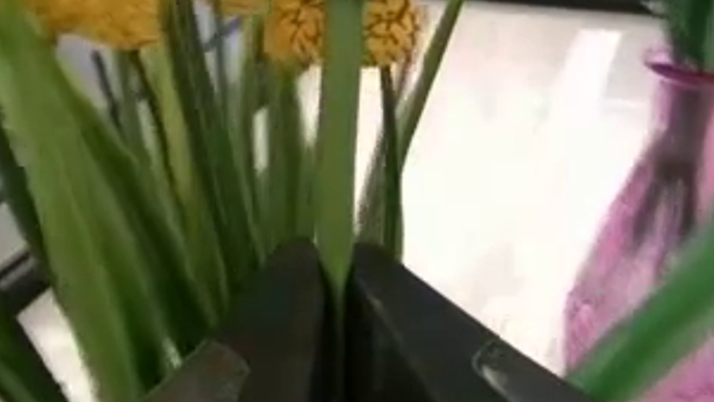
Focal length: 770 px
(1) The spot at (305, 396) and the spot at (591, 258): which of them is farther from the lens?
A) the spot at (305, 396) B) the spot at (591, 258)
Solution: B
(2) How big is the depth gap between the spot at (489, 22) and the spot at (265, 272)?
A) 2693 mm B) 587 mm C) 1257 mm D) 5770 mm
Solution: B
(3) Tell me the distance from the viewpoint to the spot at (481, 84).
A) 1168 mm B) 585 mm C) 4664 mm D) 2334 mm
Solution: B
